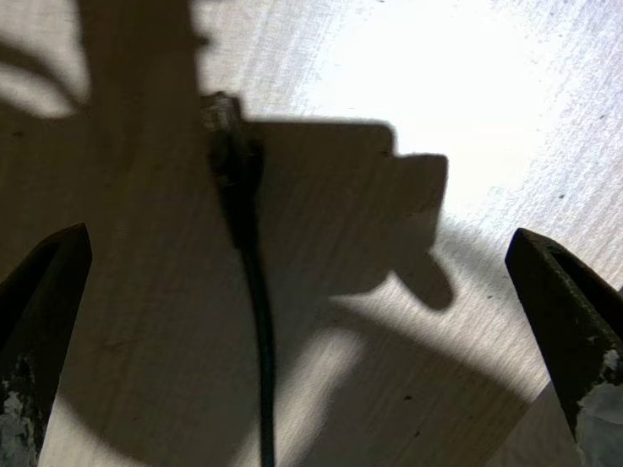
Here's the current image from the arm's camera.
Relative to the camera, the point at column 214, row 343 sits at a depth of 20.1 cm.
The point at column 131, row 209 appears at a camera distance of 18.0 cm.
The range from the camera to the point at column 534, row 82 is 16.6 cm.
